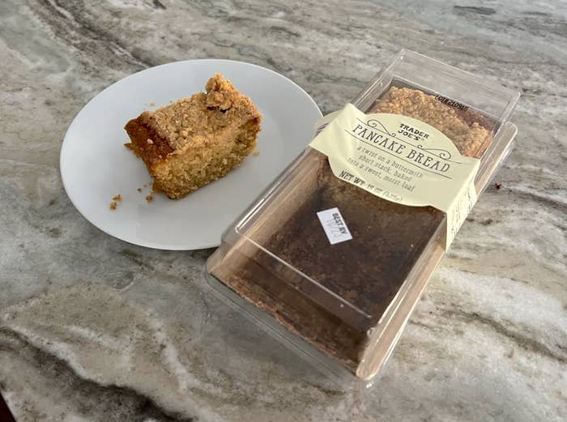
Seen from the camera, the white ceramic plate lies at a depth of 51.9 cm.
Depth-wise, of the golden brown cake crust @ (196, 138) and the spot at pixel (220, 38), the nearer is the golden brown cake crust @ (196, 138).
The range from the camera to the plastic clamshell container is 42.2 cm.
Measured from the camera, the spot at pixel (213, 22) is 65.7 cm away.
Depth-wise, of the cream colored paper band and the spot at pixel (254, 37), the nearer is the cream colored paper band.
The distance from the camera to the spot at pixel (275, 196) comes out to 44.4 cm.
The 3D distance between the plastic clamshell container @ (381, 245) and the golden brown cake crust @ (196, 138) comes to 15.3 cm.
